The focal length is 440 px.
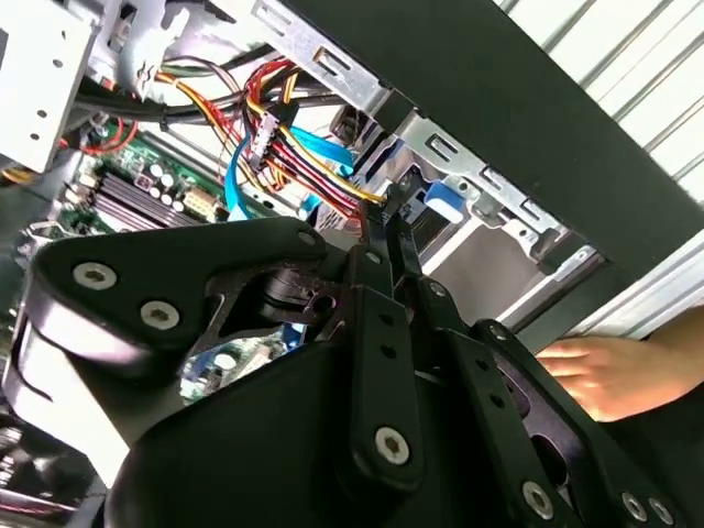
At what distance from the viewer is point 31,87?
0.145 meters

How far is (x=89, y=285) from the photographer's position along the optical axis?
0.068m

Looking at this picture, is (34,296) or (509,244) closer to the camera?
(34,296)

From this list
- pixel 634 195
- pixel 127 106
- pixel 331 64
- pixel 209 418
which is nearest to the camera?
pixel 209 418

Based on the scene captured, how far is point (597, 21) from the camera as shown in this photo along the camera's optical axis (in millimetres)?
281

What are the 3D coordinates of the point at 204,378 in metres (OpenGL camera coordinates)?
(-0.148, -0.119, -0.439)

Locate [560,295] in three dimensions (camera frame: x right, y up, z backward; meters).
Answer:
(0.091, -0.014, -0.188)

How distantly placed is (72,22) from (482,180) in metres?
0.145

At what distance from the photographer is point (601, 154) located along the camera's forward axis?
0.494 feet

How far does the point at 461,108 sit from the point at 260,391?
0.369 feet

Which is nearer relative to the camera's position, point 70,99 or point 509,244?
point 70,99

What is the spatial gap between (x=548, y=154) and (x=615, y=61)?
210 millimetres

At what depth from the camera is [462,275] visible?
0.283 m

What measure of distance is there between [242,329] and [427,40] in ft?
0.326

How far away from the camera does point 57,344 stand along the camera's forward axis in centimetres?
6.7

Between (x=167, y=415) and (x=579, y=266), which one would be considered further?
(x=579, y=266)

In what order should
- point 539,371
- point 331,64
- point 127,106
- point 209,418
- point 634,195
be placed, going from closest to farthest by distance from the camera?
point 209,418 < point 539,371 < point 331,64 < point 634,195 < point 127,106

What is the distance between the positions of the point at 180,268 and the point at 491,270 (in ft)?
0.687

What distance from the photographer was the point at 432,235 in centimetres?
19.1

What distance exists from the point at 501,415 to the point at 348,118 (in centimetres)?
23.2

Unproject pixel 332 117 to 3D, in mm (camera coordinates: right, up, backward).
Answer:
(-13, 102, -307)

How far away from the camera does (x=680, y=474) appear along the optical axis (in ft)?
1.556

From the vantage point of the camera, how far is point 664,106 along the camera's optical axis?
1.027 ft
